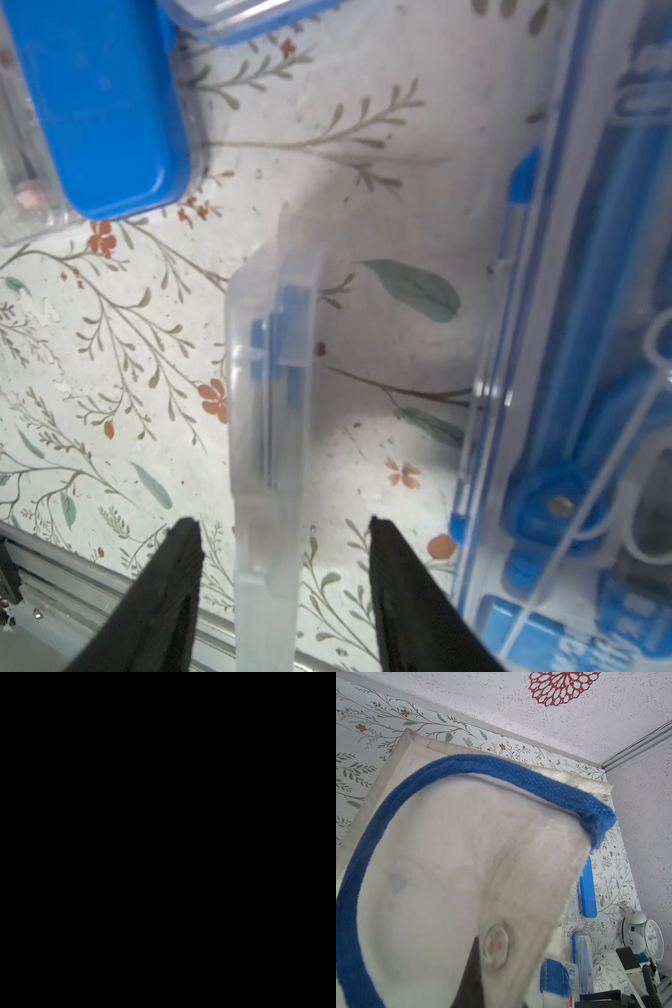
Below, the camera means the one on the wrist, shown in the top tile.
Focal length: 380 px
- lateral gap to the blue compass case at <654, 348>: 67 mm right
